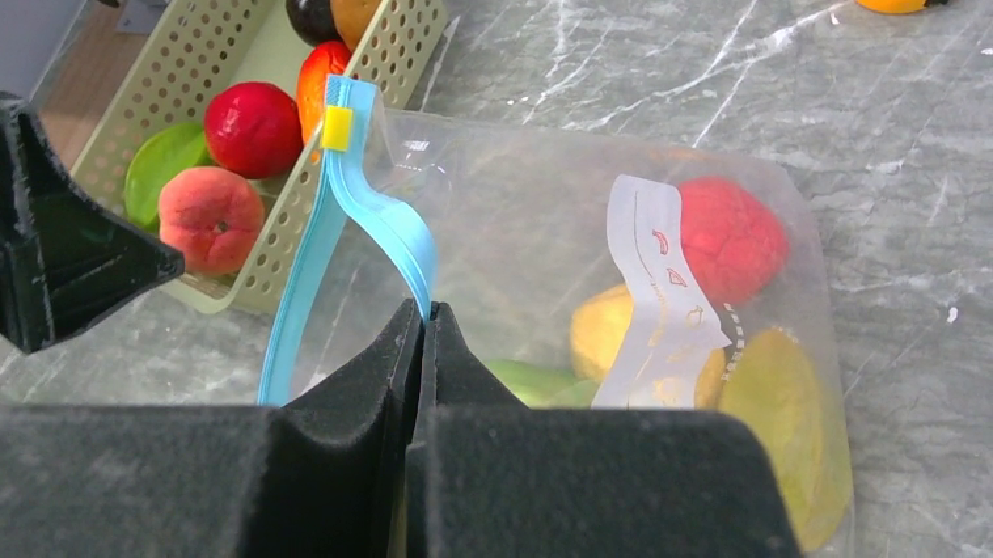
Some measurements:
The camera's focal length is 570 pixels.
**Question:** What's the actual width across the red fruit at pixel (x=254, y=132)?
[A] 6.9 cm
[B] 72.0 cm
[C] 15.0 cm
[D] 32.9 cm
**Answer:** [A]

